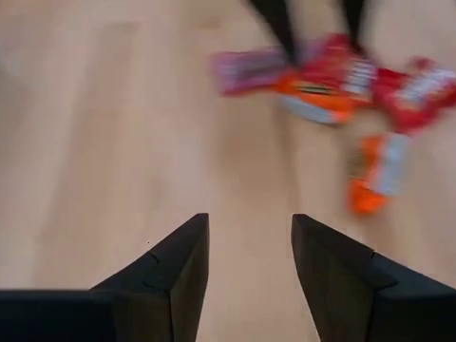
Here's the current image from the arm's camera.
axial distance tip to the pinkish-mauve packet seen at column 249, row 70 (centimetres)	23.1
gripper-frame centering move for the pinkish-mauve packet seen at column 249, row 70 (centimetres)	1.1 right; 4.8 up
